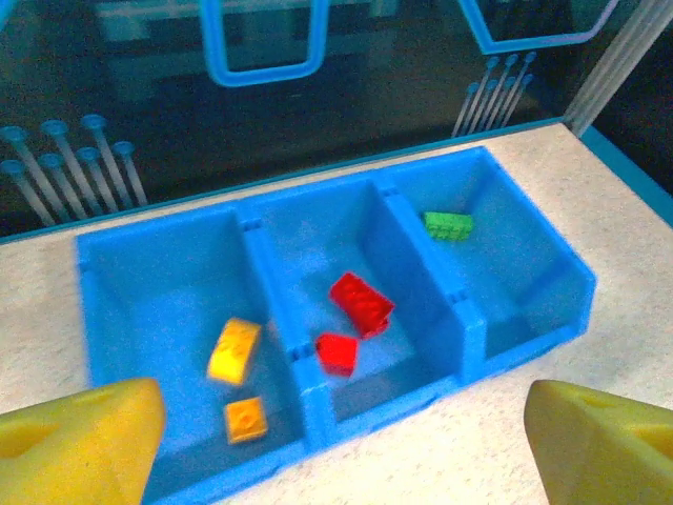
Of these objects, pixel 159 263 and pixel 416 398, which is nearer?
pixel 416 398

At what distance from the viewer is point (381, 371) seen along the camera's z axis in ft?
1.436

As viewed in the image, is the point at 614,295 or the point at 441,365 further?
the point at 614,295

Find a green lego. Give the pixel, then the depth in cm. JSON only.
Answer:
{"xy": [448, 225], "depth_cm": 52.9}

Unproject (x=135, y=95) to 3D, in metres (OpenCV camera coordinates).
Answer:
(-0.211, -0.164, 0.426)

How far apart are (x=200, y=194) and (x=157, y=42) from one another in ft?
0.700

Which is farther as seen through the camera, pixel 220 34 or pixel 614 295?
pixel 614 295

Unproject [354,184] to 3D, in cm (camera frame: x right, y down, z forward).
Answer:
(2.0, -7.3, 44.8)

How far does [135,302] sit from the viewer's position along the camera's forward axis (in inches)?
17.34

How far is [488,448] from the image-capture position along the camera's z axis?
0.408 meters

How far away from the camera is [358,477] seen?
1.246ft

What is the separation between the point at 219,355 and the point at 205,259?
0.354 feet

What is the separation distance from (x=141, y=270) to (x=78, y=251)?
0.068 meters

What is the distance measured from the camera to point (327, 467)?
38.1 centimetres

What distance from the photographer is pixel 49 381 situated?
0.394 m

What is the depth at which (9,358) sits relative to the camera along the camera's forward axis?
15.82 inches

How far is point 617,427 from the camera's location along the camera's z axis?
0.067 m

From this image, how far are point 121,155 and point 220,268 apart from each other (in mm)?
178
